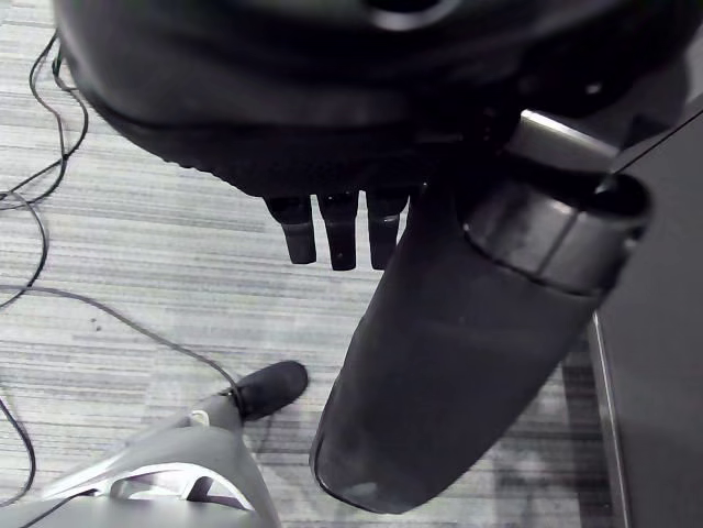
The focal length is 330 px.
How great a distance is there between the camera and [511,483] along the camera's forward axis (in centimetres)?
59.1

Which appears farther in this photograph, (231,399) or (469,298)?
(231,399)

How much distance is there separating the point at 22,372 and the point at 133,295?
20.4 cm

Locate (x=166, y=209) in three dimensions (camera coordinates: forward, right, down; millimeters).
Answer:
(630, -380, -128)

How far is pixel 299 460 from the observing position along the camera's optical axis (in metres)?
0.551

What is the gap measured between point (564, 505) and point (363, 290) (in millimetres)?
528

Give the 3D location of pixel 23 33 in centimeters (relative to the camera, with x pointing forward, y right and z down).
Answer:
(69.2, -74.8, -53.1)

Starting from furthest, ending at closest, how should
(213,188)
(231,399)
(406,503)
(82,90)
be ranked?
(213,188), (231,399), (406,503), (82,90)

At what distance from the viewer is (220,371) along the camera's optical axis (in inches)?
23.13

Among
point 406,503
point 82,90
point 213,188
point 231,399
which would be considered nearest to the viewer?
point 82,90

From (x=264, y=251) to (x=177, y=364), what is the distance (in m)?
0.244

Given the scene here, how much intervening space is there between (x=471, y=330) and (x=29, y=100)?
987 millimetres

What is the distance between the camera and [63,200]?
61.0cm

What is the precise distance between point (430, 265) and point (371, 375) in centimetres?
2.6

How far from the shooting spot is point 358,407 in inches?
2.76

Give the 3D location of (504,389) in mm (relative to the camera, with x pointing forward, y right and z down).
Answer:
(61, 25, 21)

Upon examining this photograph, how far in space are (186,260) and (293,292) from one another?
0.669 feet

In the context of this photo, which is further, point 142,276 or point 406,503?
point 142,276

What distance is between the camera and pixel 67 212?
60.6cm

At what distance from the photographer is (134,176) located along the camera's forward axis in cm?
64.0

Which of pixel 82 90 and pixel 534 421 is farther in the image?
pixel 534 421

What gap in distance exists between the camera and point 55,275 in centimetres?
57.7

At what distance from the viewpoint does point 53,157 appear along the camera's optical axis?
628 millimetres
